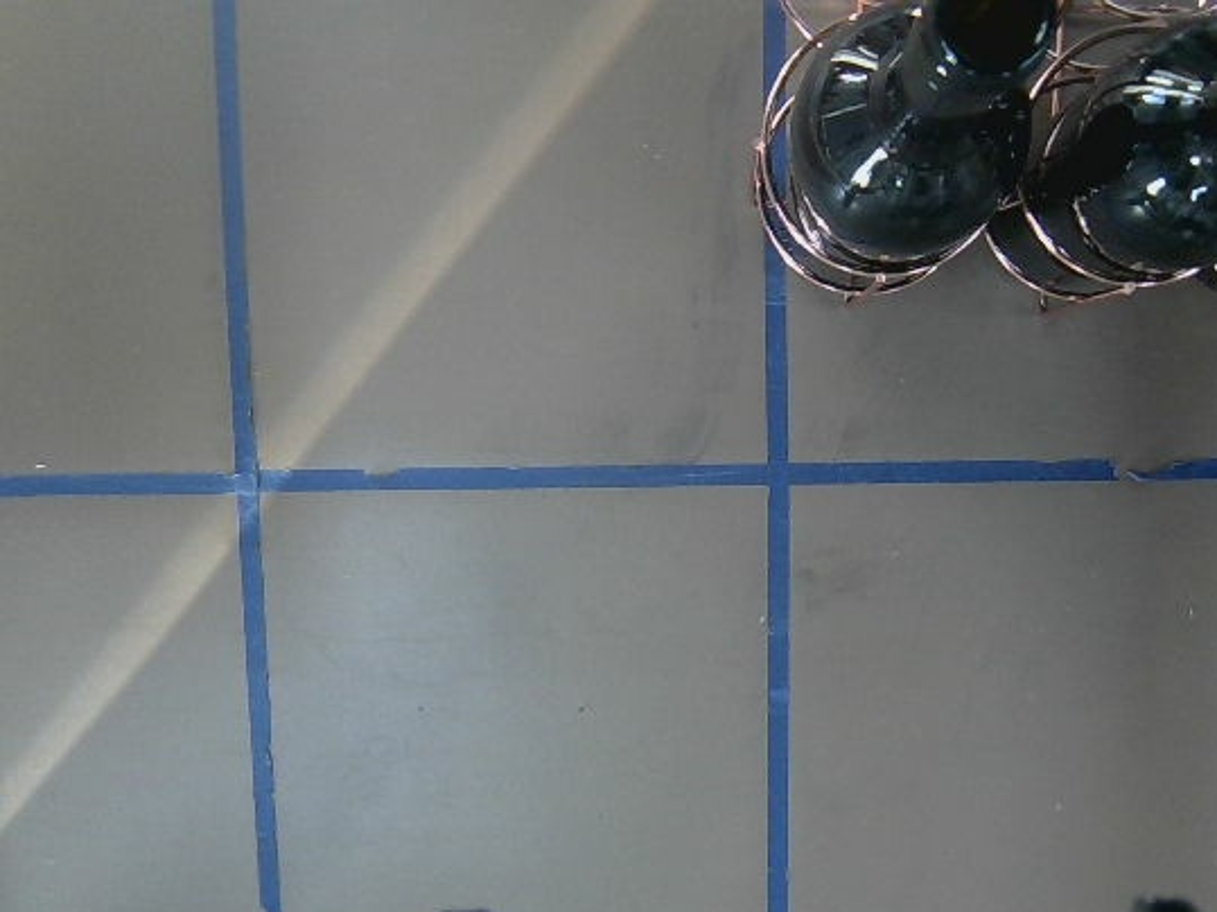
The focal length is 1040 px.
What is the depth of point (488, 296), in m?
0.469
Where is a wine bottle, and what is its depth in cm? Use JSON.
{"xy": [911, 102], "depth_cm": 27.0}
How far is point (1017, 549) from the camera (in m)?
0.481
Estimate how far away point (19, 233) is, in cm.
46.7
